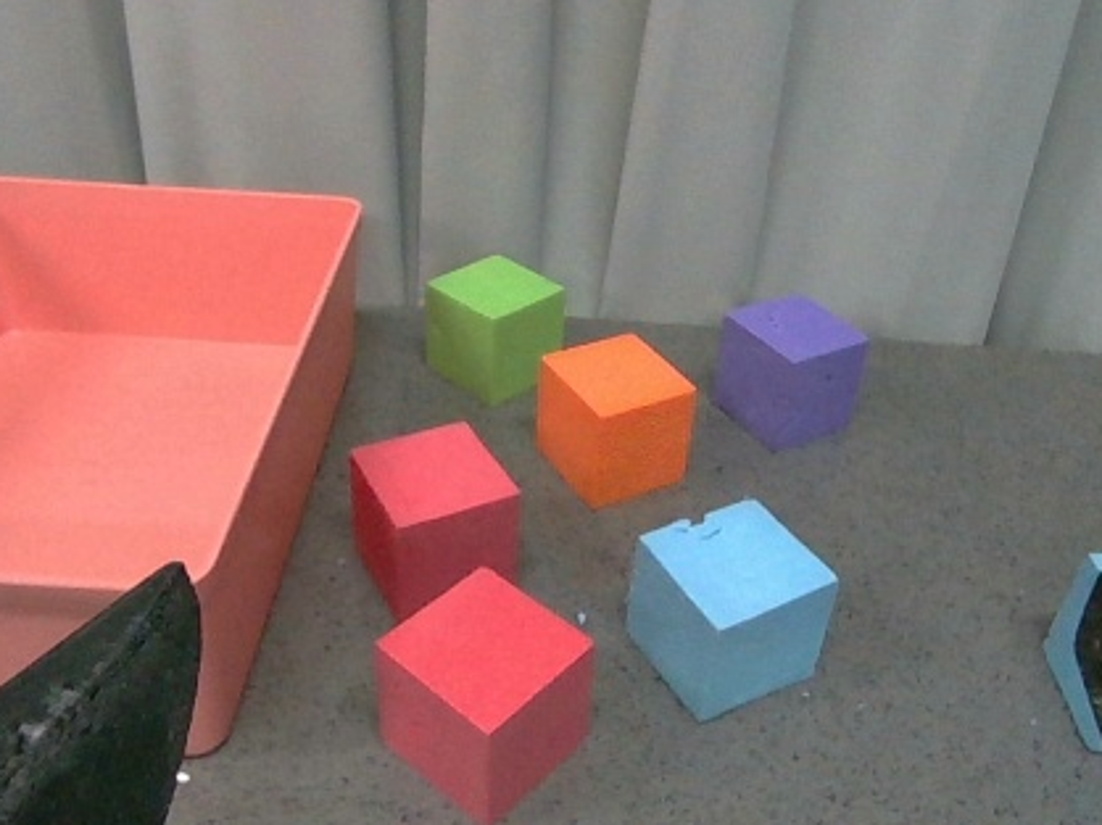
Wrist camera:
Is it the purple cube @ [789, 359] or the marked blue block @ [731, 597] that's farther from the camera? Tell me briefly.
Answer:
My answer is the purple cube.
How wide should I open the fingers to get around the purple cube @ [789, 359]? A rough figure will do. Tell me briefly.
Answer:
Something like 0.08 meters.
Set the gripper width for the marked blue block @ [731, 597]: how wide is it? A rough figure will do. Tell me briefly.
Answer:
I'd say 0.09 meters.
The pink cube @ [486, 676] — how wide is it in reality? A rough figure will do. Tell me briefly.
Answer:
I'd say 0.08 meters.
